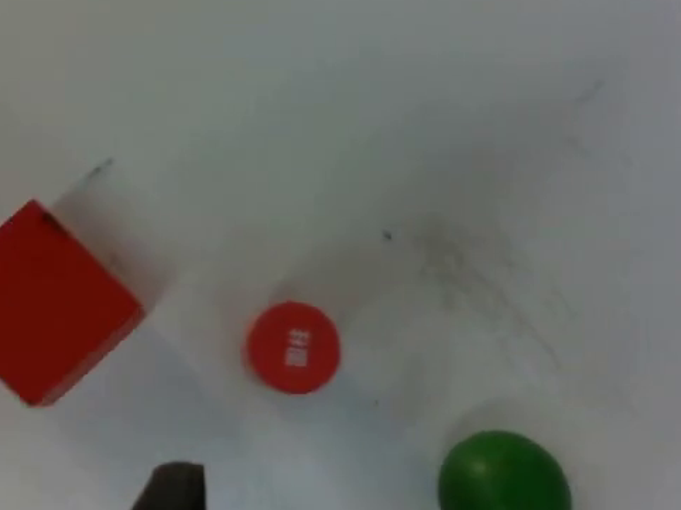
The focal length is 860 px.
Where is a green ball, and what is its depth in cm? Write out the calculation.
Location: (505, 495)
Edges: (438, 496), (571, 496)
Size in pixels = 571 - 438 = 133 px
Physical size ≈ 4.3 cm
Distance from the camera = focal length × physical size / size in pixels = 860 × 4.3 / 133 = 27.8 cm
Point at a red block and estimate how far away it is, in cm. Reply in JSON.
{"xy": [30, 300], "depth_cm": 26.3}
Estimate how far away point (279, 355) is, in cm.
25.8
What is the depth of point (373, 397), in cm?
32.0
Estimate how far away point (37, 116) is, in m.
0.323
